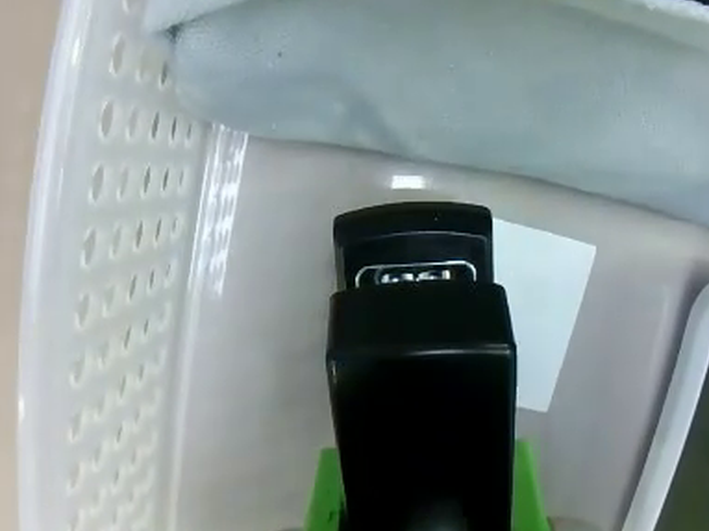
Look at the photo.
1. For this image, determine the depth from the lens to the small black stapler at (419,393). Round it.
Looks like 0.10 metres.
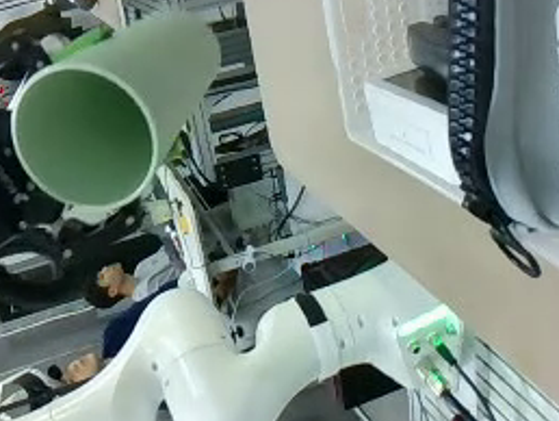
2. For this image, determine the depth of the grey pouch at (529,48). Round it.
Looks like 0.38 metres.
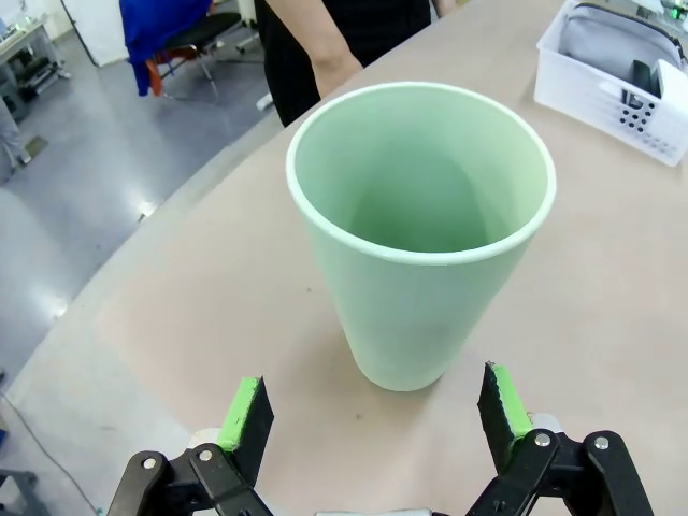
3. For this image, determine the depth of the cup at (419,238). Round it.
Looks like 0.21 metres.
